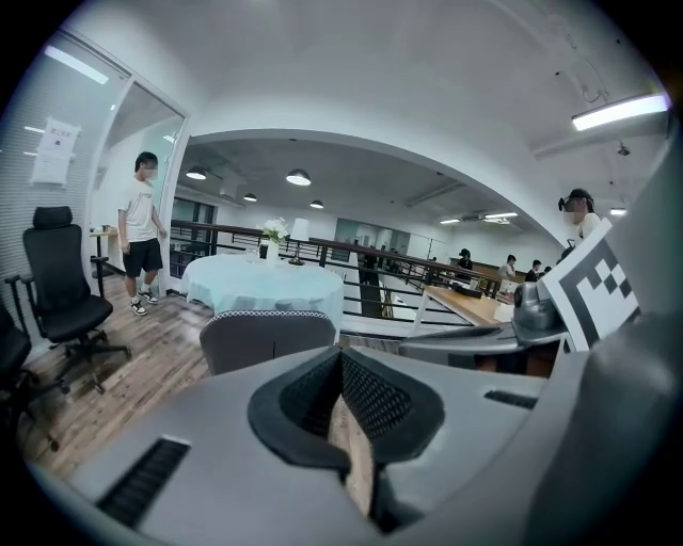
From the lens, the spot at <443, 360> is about 8 cm away.
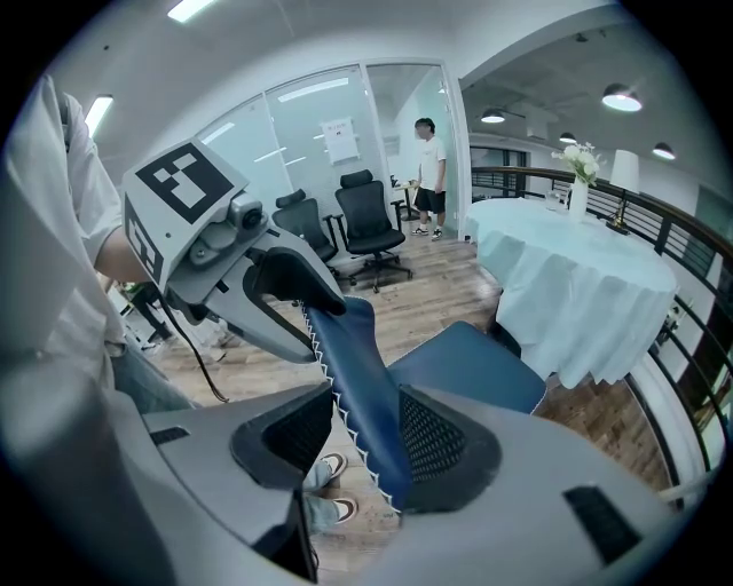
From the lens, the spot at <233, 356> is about 129 cm away.
